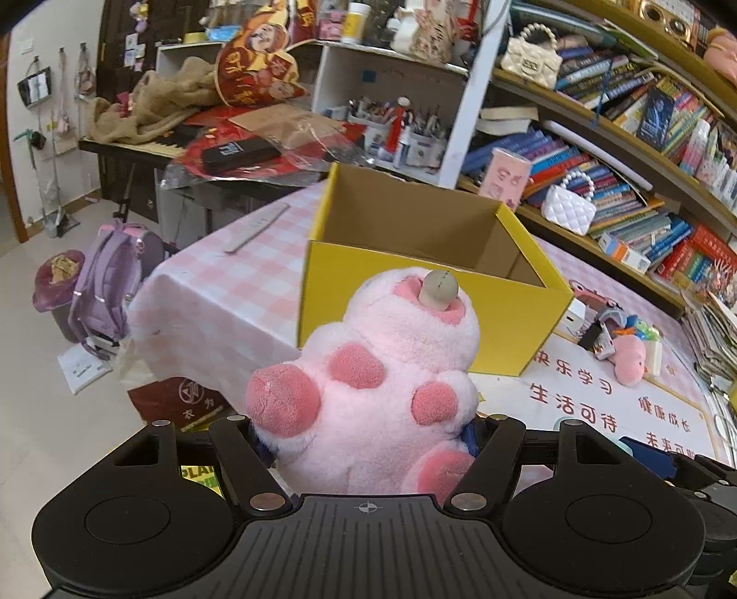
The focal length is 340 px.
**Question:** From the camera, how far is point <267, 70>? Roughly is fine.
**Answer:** 0.71 m

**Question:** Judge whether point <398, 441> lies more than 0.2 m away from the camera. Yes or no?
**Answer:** no

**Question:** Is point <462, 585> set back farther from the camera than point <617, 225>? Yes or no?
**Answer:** no

